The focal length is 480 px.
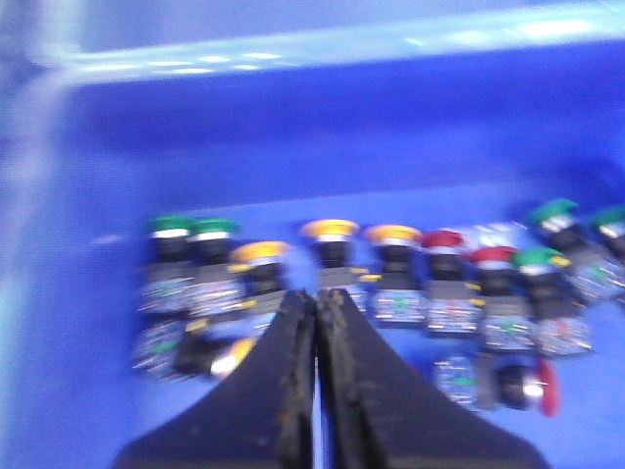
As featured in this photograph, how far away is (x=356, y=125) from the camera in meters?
0.316

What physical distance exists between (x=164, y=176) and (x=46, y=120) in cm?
9.7

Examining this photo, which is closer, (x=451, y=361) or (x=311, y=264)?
(x=451, y=361)

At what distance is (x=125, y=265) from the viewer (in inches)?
13.02

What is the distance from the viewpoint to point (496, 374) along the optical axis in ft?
1.073

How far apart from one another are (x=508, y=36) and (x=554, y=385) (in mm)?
220

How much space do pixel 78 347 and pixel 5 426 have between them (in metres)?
0.064

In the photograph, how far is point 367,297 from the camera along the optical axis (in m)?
0.353

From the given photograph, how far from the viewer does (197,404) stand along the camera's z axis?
70mm

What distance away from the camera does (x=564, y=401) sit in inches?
13.20

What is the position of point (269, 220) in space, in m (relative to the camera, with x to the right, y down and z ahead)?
(-0.035, -0.012, 0.392)

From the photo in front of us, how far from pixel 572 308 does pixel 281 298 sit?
0.659ft

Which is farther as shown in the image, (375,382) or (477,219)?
(477,219)

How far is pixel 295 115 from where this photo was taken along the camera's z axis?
301 mm

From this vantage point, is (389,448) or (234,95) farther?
(234,95)

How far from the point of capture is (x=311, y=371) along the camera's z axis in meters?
0.105

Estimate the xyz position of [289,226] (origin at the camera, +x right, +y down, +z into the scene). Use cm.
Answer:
(-1.8, -0.7, 39.2)

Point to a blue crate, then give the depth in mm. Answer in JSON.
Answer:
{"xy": [292, 126], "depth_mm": 310}
